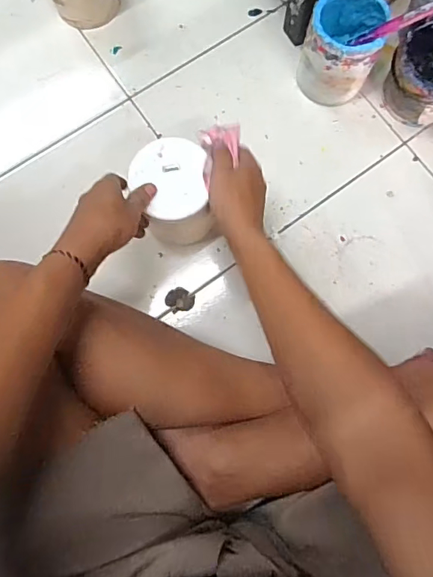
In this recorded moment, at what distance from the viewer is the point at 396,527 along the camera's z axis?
12.24 inches

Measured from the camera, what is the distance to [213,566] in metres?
0.424

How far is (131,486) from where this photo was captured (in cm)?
46.5

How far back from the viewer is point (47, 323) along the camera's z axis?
0.366 metres

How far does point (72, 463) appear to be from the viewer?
0.448 metres

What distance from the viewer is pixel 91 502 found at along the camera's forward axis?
44.8 cm

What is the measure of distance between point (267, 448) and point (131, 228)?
290 mm

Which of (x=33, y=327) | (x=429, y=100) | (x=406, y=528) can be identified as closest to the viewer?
(x=406, y=528)

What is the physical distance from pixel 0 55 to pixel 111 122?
0.703 feet

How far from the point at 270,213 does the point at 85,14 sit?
406 millimetres

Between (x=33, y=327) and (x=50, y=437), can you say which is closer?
(x=33, y=327)

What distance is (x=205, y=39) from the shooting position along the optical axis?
2.281 ft

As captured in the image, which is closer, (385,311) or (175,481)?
(175,481)

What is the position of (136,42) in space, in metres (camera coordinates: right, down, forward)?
(-0.128, -0.393, 0.695)

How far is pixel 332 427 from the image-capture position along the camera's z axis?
363 mm

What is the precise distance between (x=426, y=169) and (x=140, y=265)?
0.444 m

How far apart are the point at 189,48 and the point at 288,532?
66.8cm

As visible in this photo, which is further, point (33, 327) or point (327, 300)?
point (327, 300)

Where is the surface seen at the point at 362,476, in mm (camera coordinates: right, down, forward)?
(102, 129, 341)

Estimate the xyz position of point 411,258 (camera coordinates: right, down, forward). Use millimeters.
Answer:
(280, -45, 653)

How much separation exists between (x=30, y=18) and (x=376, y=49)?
545 millimetres

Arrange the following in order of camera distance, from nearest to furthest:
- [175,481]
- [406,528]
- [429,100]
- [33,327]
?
[406,528], [33,327], [175,481], [429,100]

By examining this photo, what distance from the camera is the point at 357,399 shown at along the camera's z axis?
0.350m
